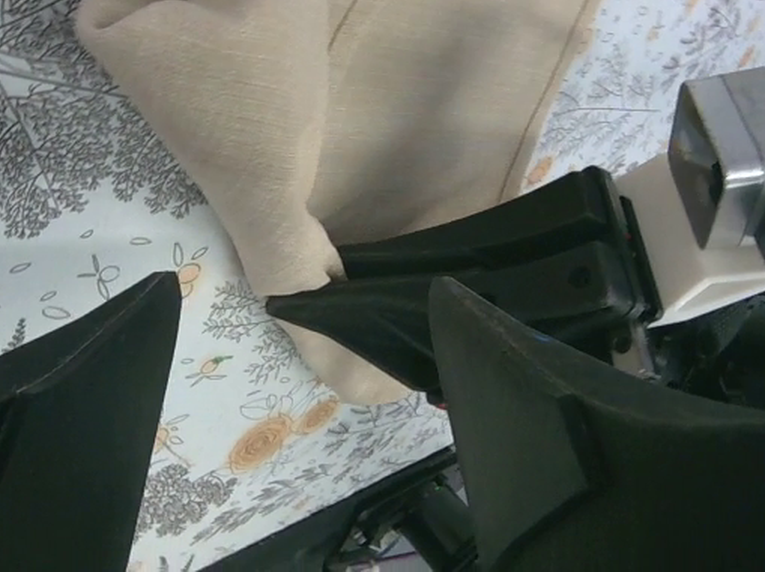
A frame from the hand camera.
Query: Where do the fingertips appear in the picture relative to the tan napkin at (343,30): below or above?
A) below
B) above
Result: A)
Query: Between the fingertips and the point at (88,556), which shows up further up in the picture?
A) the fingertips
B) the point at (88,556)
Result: A)
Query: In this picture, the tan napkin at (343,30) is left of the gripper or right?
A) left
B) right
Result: B)
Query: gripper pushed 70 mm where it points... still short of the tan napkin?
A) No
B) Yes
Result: B)
